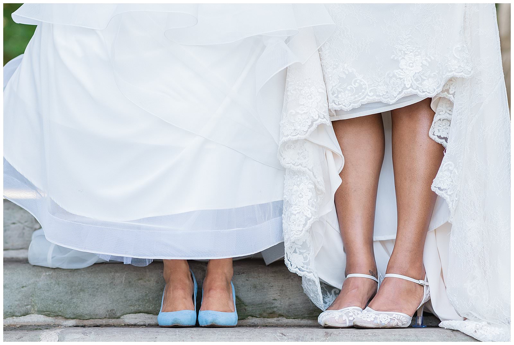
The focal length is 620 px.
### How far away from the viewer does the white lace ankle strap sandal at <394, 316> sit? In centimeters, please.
136

